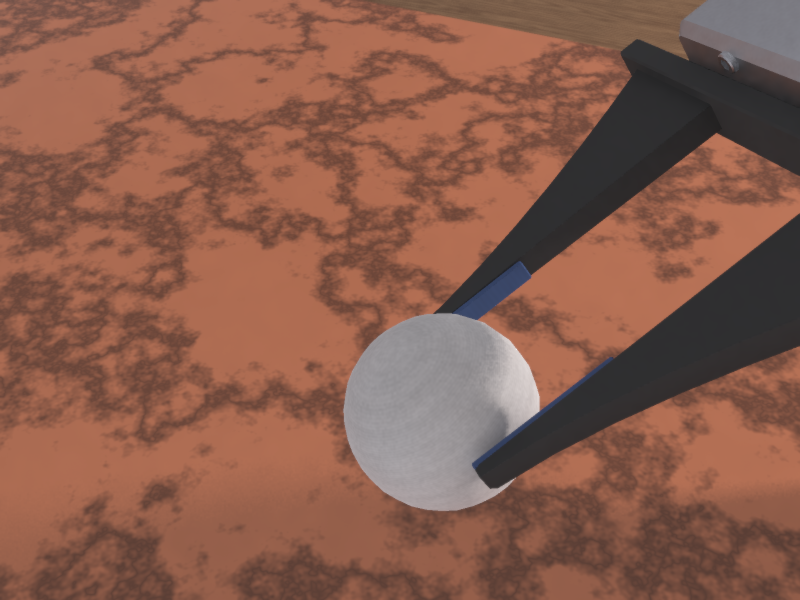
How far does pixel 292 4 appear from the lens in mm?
1081

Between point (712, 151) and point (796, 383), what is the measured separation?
0.952ft

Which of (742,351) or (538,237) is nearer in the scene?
(742,351)

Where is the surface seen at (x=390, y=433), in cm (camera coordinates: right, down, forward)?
(-0.2, 2.5, 16.9)

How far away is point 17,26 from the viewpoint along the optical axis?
104.5 centimetres

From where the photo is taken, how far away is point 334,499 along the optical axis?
0.52 m

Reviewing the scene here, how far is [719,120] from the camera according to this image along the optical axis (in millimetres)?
198

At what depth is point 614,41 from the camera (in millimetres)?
2496

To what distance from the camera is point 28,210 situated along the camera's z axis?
29.68 inches

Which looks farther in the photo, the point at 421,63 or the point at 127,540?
the point at 421,63

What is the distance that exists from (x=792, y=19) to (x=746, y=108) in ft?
0.06

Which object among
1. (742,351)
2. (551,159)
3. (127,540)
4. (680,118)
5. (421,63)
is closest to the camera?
(742,351)

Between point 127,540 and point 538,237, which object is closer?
point 538,237

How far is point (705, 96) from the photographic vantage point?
19.6cm

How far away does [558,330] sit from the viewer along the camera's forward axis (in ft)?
2.06

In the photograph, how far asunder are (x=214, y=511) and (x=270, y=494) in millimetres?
33

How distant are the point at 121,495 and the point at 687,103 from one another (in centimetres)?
42.4

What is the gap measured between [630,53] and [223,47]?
83.7 cm

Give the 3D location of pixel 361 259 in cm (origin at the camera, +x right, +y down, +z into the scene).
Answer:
(-2.9, -3.1, 69.5)

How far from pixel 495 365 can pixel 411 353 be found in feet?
0.05

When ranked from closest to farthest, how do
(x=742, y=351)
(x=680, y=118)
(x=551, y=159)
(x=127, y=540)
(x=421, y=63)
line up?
(x=742, y=351), (x=680, y=118), (x=127, y=540), (x=551, y=159), (x=421, y=63)

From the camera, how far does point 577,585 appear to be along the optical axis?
1.560 feet

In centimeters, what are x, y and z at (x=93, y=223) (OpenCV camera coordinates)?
(-24.8, -6.2, 73.8)
